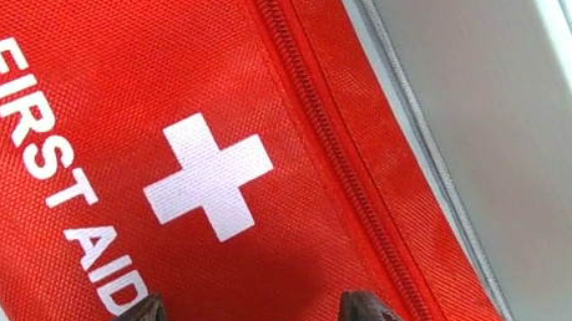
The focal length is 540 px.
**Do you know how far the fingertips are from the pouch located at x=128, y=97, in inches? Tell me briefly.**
Right now, the pouch located at x=128, y=97 is 2.6 inches from the gripper tips.

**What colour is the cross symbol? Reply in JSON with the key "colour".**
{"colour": "white"}

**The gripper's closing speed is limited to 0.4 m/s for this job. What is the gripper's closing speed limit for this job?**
The closing speed limit is 0.4 m/s.

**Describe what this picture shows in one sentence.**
A close-up of a red zippered first aid pouch with a white cross and white lettering, next to a smooth grey surface, with dark gripper tips at the bottom edge.

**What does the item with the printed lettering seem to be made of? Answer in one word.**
Fabric

